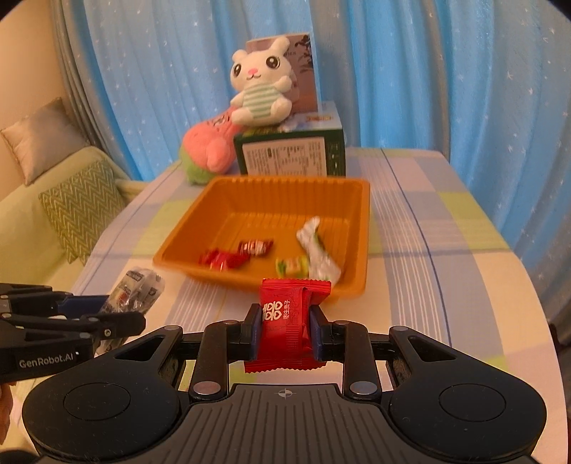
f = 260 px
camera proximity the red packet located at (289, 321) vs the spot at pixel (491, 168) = the red packet located at (289, 321)
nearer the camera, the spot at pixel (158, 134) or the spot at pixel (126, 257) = the spot at pixel (126, 257)
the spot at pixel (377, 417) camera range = 46 millimetres
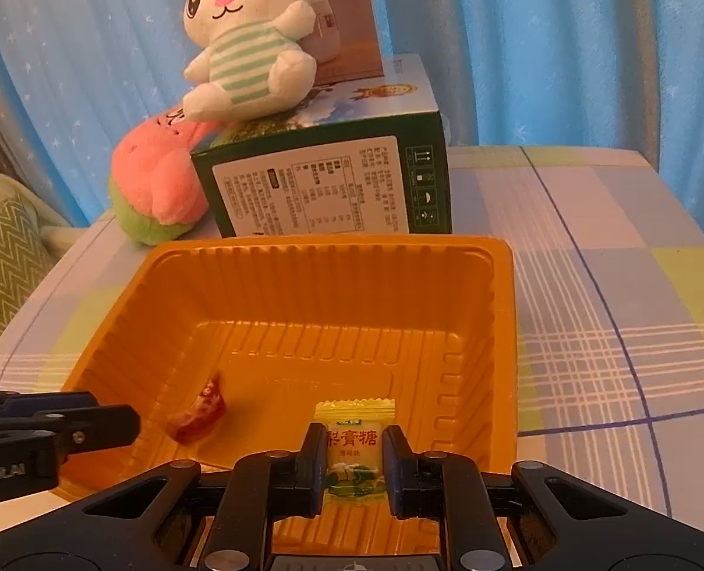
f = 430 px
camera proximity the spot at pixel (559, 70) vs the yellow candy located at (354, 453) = the yellow candy located at (354, 453)
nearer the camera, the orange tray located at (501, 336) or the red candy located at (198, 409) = the orange tray
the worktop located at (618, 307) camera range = 288 millimetres
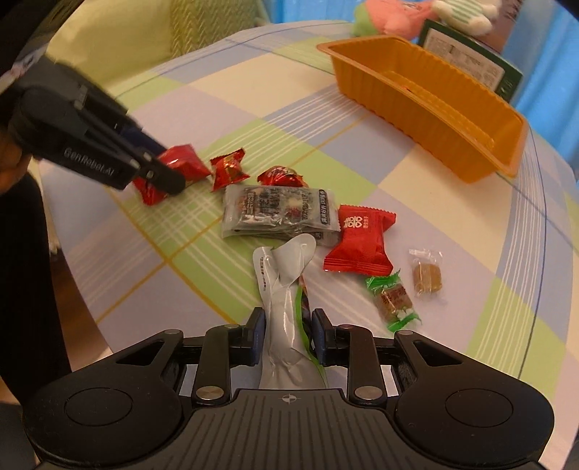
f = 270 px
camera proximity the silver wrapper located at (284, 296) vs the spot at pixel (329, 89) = the silver wrapper located at (284, 296)
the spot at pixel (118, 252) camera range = 176 millimetres
